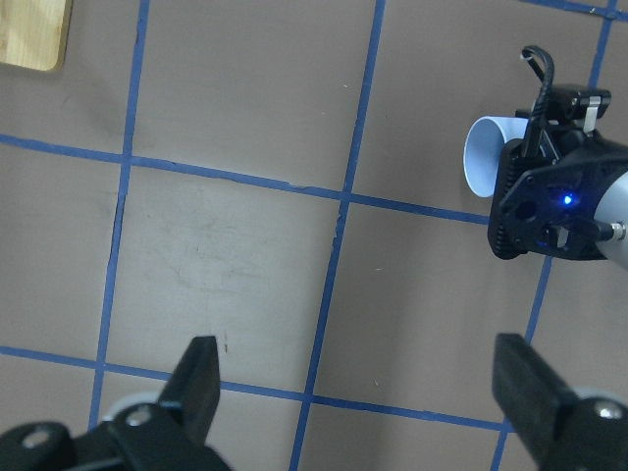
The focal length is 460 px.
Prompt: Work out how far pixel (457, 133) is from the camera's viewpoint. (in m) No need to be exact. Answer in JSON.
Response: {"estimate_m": 0.49}

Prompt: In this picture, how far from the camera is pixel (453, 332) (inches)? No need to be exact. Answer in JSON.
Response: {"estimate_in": 20}

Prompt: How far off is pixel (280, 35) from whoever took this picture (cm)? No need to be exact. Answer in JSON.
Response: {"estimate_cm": 47}

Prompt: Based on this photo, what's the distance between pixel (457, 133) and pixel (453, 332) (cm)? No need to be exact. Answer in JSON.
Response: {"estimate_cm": 22}

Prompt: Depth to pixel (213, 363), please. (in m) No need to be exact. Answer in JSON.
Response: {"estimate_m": 0.14}

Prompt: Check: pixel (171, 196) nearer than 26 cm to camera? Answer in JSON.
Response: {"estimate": false}

